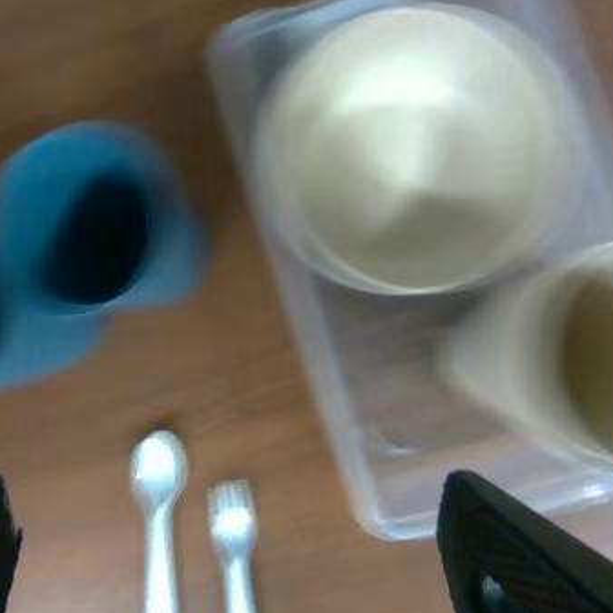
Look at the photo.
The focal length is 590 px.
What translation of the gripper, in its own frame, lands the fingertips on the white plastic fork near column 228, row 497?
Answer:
0.1 in to the left, 9.9 in down, 9.9 in forward
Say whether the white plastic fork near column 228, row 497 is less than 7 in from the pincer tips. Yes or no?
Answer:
no
